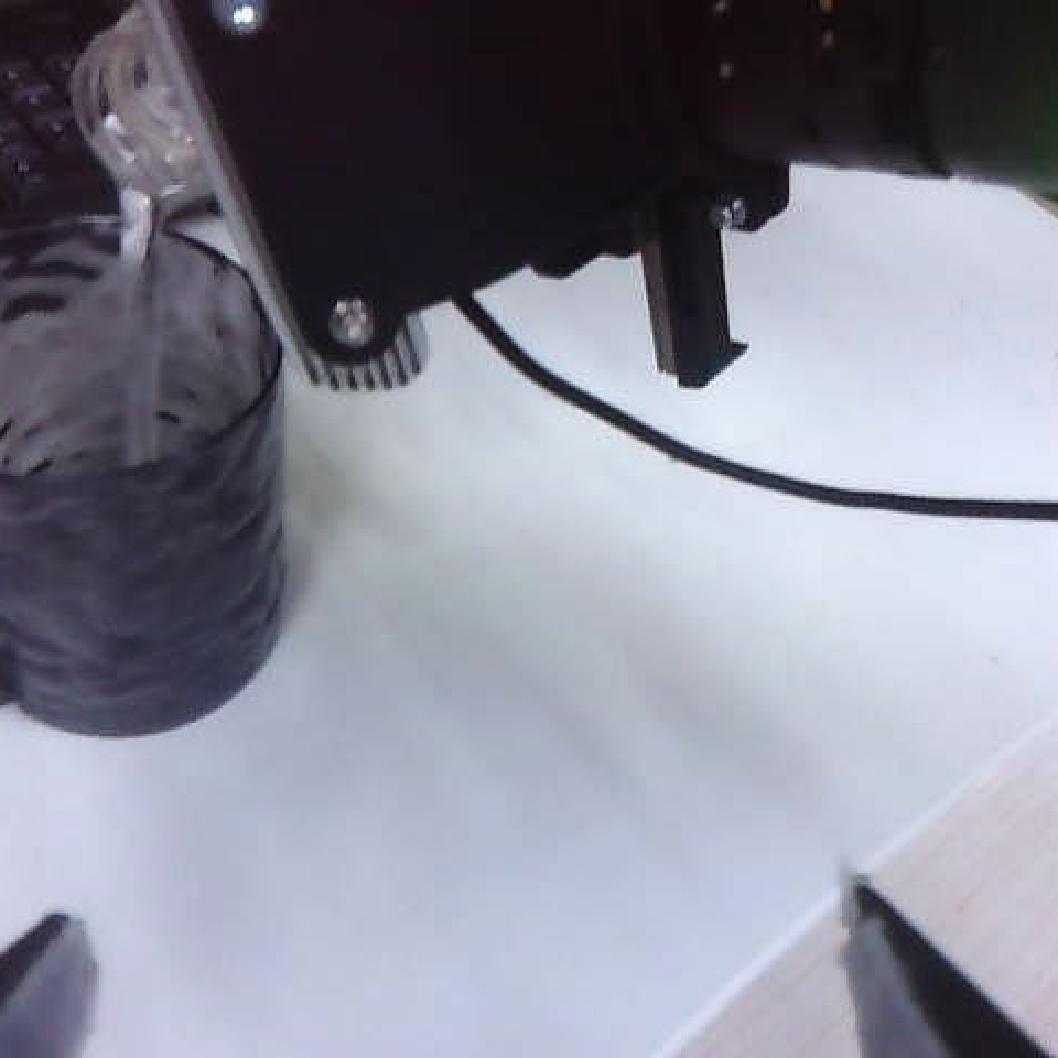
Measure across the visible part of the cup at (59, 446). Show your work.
Physical size ≈ 11.5 cm
Endpoints: (59, 223), (59, 726)
Apparent size = 726 - 223 = 503 px
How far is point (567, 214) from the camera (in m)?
0.16
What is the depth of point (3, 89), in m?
0.36
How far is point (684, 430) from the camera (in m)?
0.35
